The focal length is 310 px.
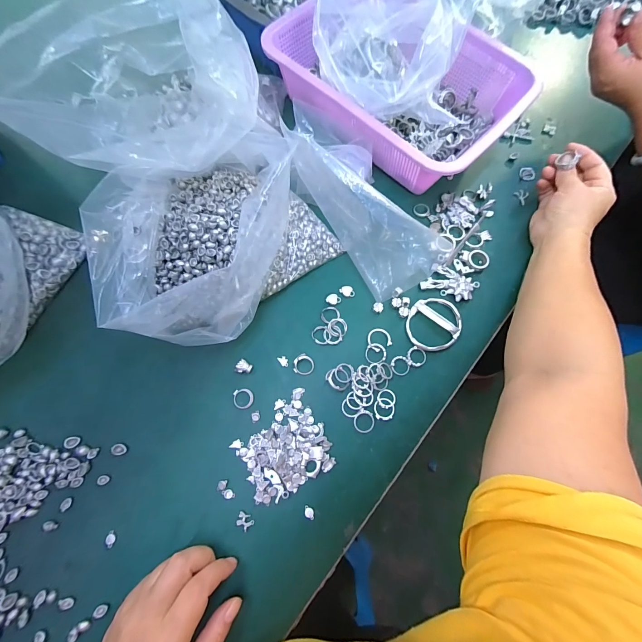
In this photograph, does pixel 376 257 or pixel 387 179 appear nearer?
pixel 376 257

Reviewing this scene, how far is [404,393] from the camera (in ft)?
1.085

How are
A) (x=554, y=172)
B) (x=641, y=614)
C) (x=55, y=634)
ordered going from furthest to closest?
(x=554, y=172) → (x=55, y=634) → (x=641, y=614)

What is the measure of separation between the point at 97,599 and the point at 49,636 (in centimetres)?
4.2

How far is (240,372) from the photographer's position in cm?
32.8

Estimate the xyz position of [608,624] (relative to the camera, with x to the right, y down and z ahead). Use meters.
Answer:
(0.116, 0.122, 0.124)

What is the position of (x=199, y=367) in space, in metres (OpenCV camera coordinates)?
(-0.132, 0.051, 0.336)

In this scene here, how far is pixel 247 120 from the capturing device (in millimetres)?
270

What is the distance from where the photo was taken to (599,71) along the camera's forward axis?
379mm

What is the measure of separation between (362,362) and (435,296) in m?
0.122

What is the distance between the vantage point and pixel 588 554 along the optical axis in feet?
0.482

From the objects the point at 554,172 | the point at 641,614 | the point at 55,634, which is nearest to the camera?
the point at 641,614

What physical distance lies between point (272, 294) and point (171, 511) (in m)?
0.237

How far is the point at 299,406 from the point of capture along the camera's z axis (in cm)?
32.4

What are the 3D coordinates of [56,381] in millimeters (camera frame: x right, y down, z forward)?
(-285, 65, 332)

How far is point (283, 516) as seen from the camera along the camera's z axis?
0.294 meters

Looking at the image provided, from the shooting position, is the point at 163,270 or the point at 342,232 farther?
the point at 342,232

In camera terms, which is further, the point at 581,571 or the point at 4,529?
the point at 4,529

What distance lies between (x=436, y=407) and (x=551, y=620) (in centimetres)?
20.5

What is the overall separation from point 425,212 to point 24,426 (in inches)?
20.19

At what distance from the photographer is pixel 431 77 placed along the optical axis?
337 mm

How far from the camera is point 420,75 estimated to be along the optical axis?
333 mm

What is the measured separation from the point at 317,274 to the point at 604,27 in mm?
447
